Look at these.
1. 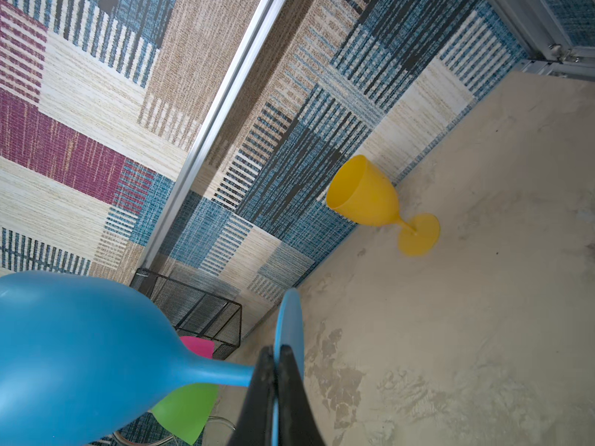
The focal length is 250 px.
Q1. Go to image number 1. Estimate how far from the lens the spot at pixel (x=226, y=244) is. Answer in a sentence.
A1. The distance from the camera to the spot at pixel (x=226, y=244) is 65.3 cm.

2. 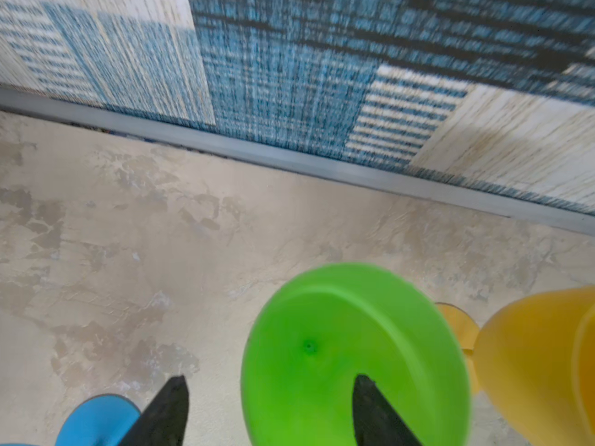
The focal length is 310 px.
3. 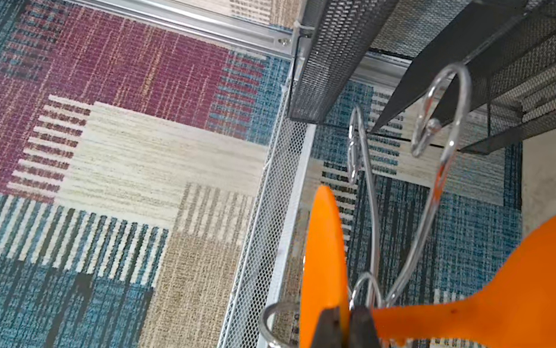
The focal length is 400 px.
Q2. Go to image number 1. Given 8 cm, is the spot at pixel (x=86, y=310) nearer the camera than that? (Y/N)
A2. N

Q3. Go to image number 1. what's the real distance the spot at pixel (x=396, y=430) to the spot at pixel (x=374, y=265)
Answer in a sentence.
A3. In the real scene, the spot at pixel (x=396, y=430) and the spot at pixel (x=374, y=265) are separated by 23.4 cm, point to point.

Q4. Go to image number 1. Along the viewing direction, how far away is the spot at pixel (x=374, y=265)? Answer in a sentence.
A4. Seen from the camera, the spot at pixel (x=374, y=265) lies at a depth of 49.6 cm.

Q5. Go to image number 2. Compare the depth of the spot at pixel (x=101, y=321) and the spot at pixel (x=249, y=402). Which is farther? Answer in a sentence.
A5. Ranking the spot at pixel (x=101, y=321) and the spot at pixel (x=249, y=402) by depth, the farther comes out as the spot at pixel (x=101, y=321).

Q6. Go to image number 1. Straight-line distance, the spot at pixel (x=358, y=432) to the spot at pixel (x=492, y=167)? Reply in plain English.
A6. Straight-line distance, the spot at pixel (x=358, y=432) to the spot at pixel (x=492, y=167): 41.2 cm.

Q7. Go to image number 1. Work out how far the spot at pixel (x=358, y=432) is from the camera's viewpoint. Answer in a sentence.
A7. The distance from the camera to the spot at pixel (x=358, y=432) is 37.5 cm.

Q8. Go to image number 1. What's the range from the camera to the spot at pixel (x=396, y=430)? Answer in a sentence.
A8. Relative to the camera, the spot at pixel (x=396, y=430) sits at a depth of 33.8 cm.

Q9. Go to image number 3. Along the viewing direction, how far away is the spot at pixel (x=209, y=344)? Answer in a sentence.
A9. The estimated depth of the spot at pixel (x=209, y=344) from the camera is 59.3 cm.

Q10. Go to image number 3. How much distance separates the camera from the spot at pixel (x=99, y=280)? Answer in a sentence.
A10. The z-distance from the camera to the spot at pixel (x=99, y=280) is 59.6 cm.

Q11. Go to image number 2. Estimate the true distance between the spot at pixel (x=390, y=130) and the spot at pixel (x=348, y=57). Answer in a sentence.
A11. The spot at pixel (x=390, y=130) and the spot at pixel (x=348, y=57) are 8.6 cm apart.

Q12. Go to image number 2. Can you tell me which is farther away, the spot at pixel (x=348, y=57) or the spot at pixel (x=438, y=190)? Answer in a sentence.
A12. Given the spot at pixel (x=348, y=57) and the spot at pixel (x=438, y=190), the farther one from the lens is the spot at pixel (x=438, y=190).

